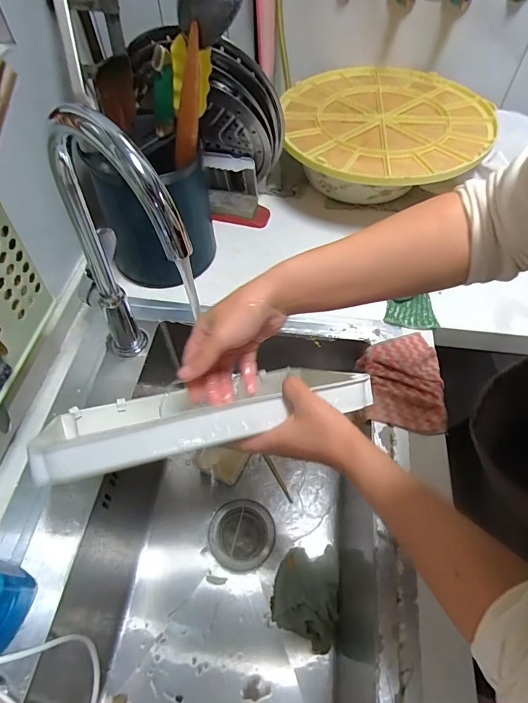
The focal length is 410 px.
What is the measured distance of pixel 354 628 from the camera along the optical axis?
0.59m

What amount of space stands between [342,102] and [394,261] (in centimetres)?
60.7

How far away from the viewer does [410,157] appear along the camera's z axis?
0.70 meters

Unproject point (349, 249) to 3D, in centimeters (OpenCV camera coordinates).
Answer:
(7.6, -9.1, 36.3)

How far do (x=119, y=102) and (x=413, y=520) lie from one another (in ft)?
2.06

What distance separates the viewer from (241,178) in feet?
2.56

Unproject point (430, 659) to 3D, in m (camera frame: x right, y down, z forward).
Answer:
(0.174, 0.321, 0.424)

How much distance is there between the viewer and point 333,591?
2.010ft

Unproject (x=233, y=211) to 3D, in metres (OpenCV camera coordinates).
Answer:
(-0.058, -0.270, 0.785)

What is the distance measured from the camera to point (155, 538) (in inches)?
26.24

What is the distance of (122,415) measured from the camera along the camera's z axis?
21.82 inches

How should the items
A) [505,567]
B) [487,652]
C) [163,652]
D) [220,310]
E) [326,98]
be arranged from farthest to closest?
[326,98]
[163,652]
[220,310]
[505,567]
[487,652]

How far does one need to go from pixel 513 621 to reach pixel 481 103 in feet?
2.87

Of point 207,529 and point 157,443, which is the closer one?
point 157,443

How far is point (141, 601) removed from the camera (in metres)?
0.63

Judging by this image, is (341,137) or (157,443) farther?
(341,137)

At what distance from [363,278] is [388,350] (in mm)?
290

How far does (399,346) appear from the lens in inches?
24.92

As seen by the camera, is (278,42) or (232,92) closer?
(232,92)

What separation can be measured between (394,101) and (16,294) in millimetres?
762

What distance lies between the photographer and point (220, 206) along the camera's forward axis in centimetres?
78.5

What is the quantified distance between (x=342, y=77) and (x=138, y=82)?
43.5 centimetres

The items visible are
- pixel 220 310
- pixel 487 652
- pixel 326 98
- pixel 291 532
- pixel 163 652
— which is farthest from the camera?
pixel 326 98
